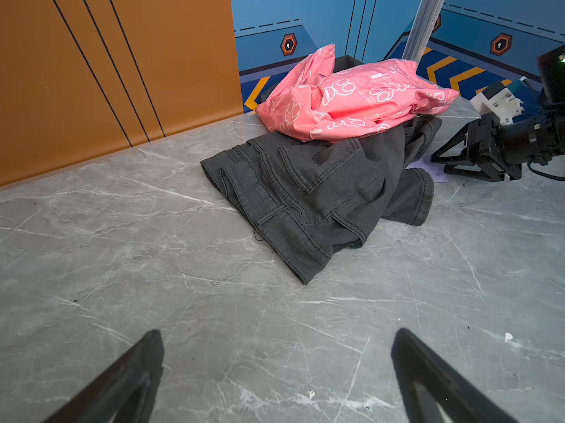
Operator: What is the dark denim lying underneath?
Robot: A pink printed piece of fabric.
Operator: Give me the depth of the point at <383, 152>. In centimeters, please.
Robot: 37.1 centimetres
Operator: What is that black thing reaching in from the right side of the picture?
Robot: It is a black robotic gripper.
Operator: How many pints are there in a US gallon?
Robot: There are eight pints in a US gallon.
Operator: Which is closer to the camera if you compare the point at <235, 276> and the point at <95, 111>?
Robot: The point at <235, 276>
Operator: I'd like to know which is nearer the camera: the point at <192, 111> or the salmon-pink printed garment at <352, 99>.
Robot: The salmon-pink printed garment at <352, 99>
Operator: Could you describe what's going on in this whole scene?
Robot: A pink printed cloth and a dark denim garment lie in a heap on a grey, marble-look floor. Behind them are orange and blue panels, the blue ones decorated with a mechanical-looking design. A black robotic gripper reaches in from the right, and two dark, blurry fingers show at the bottom edge.
